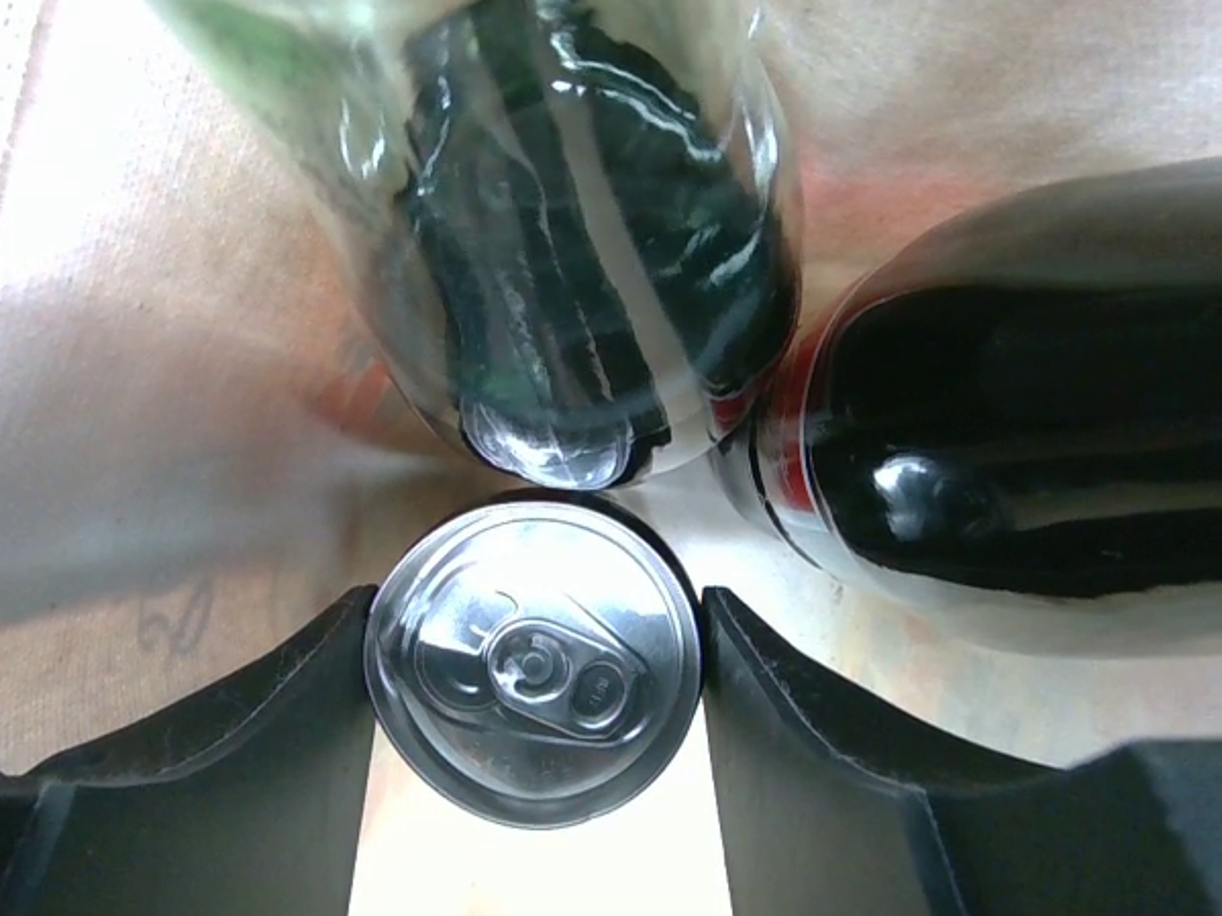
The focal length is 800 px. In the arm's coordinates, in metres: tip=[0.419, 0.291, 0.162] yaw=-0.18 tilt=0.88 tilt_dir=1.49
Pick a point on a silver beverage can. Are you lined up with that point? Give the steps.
Silver beverage can: at (535, 637)
Where the gripper would land if it went straight down: (541, 599)
Gap right in the picture ≈ 0.003 m
Gap up in the picture ≈ -0.002 m
Picture right, in the arm's axes = (cos(yaw), sin(yaw)) = (cos(-0.18), sin(-0.18)) = (0.984, -0.179)
Picture up, in the arm's axes = (-sin(yaw), cos(yaw)) = (0.179, 0.984)
Move = gap right × picture right + gap up × picture up = 0.003 × (0.984, -0.179) + (-0.002) × (0.179, 0.984) = (0.003, -0.003) m
New position = tip + move = (0.419, 0.291) + (0.003, -0.003) = (0.422, 0.288) m
Distance to move = √(0.003² + (-0.003)²) = 0.004 m
Lined up (within 0.02 m)? 0.004 < 0.02, so yes
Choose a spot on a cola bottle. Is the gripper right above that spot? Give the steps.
Cola bottle: at (988, 439)
Where the gripper would land if it went straight down: (541, 599)
Gap right in the picture ≈ 0.054 m
Gap up in the picture ≈ 0.025 m
Picture right, in the arm's axes = (cos(yaw), sin(yaw)) = (cos(-0.18), sin(-0.18)) = (0.984, -0.179)
Picture up, in the arm's axes = (-sin(yaw), cos(yaw)) = (0.179, 0.984)
Move = gap right × picture right + gap up × picture up = 0.054 × (0.984, -0.179) + 0.025 × (0.179, 0.984) = (0.058, 0.015) m
New position = tip + move = (0.419, 0.291) + (0.058, 0.015) = (0.477, 0.306) m
Distance to move = √(0.058² + 0.015²) = 0.060 m
Lined up (within 0.02 m)? 0.060 ≥ 0.02, so no
